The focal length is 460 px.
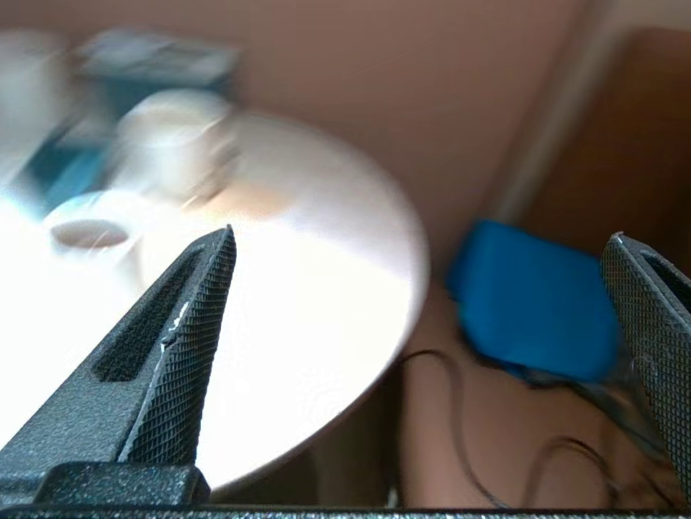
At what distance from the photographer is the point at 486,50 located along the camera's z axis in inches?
26.69

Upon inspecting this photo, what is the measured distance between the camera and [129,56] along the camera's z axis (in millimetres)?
615

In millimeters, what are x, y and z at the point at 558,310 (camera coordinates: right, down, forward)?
(360, 86, 750)

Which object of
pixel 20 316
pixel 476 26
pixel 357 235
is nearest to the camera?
pixel 20 316

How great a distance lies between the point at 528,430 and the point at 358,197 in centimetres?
43.9

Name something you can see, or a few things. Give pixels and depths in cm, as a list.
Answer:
- blue cushion [533, 303]: 75.3 cm

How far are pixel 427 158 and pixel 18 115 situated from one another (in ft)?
1.93

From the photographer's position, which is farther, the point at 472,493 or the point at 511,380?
the point at 511,380

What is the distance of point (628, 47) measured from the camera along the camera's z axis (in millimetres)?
626

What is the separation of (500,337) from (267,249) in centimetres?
43.0

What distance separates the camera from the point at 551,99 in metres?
0.70

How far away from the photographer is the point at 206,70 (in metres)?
0.62

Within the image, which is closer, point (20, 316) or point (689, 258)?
point (20, 316)

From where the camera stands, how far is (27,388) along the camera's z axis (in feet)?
1.25

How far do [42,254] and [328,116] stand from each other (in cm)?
45.6

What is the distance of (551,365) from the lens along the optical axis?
72.5 centimetres

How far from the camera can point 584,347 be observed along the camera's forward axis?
729 millimetres

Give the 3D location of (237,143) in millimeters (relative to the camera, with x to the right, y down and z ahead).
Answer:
(-150, -164, 668)
